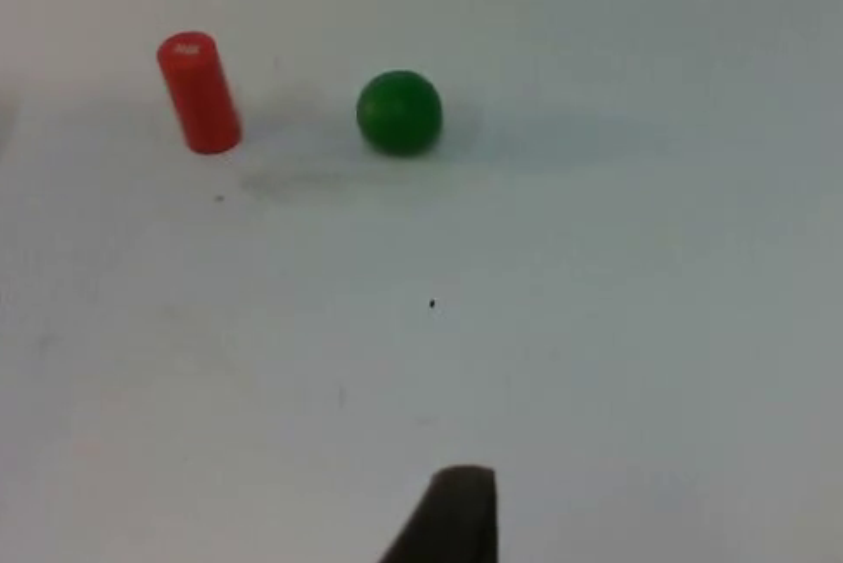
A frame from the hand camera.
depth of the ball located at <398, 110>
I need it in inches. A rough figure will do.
21

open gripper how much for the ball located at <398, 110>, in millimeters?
43

